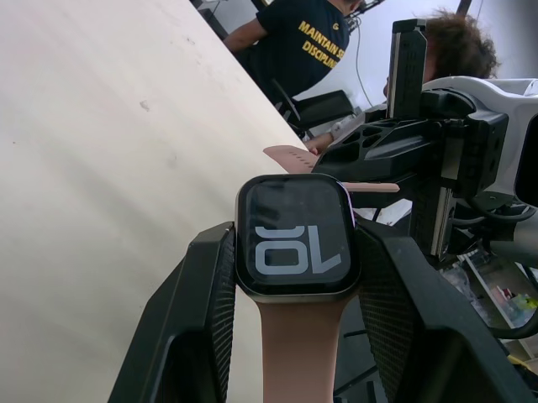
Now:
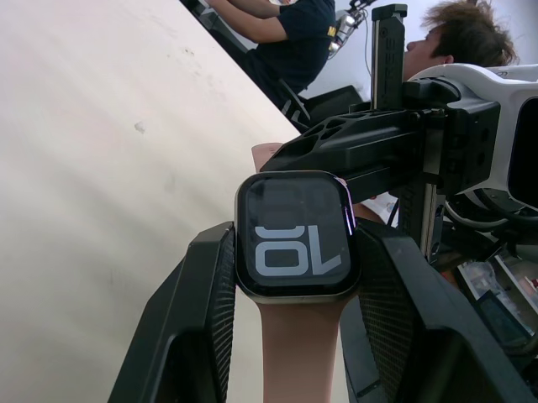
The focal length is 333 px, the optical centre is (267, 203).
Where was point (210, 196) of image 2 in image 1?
[211, 188]
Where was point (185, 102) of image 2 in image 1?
[186, 91]
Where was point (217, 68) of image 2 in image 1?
[217, 60]
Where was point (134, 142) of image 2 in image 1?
[136, 126]
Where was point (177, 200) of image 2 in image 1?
[179, 189]
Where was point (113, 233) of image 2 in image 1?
[115, 219]
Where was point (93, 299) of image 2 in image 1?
[95, 287]
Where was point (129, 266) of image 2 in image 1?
[132, 254]
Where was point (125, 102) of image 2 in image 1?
[128, 84]
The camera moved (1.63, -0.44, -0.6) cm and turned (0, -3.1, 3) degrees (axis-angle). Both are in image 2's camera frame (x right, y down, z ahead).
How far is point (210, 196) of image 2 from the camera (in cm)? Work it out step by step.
Match in image 1: (211, 188)
Lens distortion: small
With the camera's turn undone = (211, 188) rotated by (0, 3.1, -3) degrees = (229, 191)
Shift in x = 229 − 210 = 19 px
Pixels from centre = 229 − 267 = -38 px
Depth = (focal length × move right − pixels from centre × move ahead) ÷ shift = (333 × 1.63 − (-38) × (-0.6)) ÷ 19 = (542.79 − 22.8) ÷ 19 = 519.99 ÷ 19 = 27.4 cm
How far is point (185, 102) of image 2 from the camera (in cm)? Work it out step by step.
Match in image 1: (186, 91)
Lens distortion: small
With the camera's turn undone = (186, 91) rotated by (0, 3.1, -3) degrees = (199, 96)
Shift in x = 199 − 185 = 14 px
Pixels from centre = 199 − 267 = -68 px
Depth = (focal length × move right − pixels from centre × move ahead) ÷ shift = (333 × 1.63 − (-68) × (-0.6)) ÷ 14 = (542.79 − 40.8) ÷ 14 = 501.99 ÷ 14 = 35.9 cm
